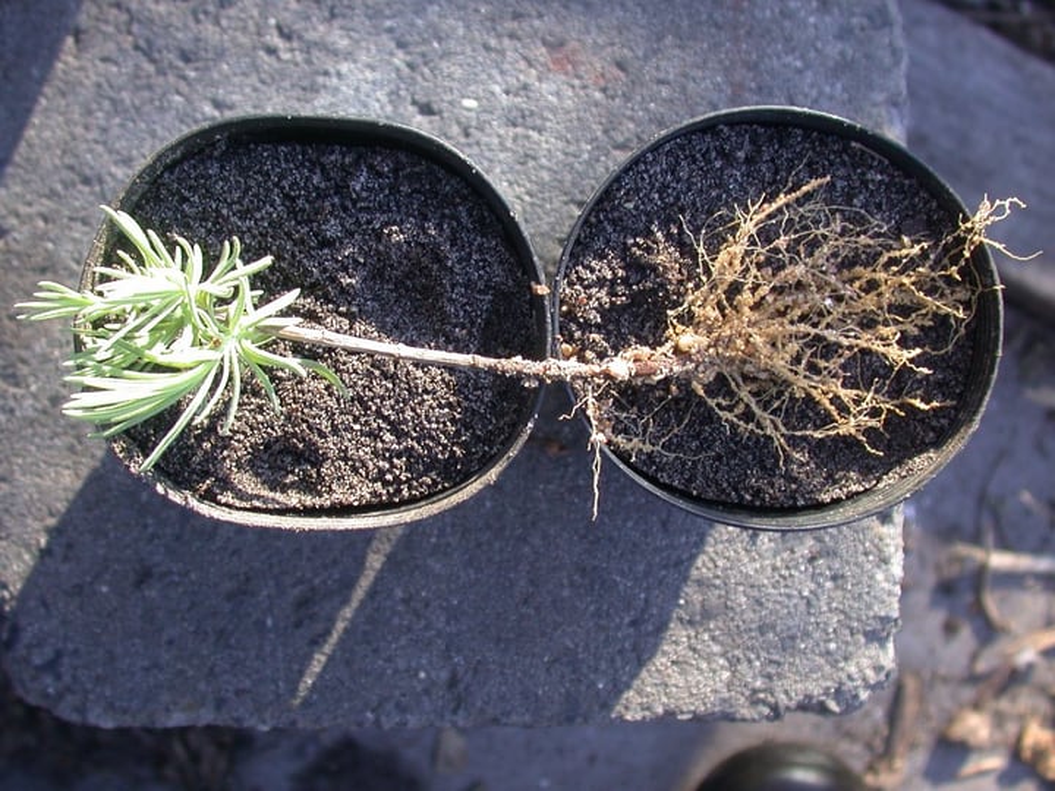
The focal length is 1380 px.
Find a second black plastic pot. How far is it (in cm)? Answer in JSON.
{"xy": [739, 182], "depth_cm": 32.8}
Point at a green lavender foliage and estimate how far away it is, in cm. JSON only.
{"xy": [169, 336], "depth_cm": 29.9}
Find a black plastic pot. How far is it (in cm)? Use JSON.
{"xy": [315, 226], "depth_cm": 32.5}
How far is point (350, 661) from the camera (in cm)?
37.9
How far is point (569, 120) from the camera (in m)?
0.373
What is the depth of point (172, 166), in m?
0.320
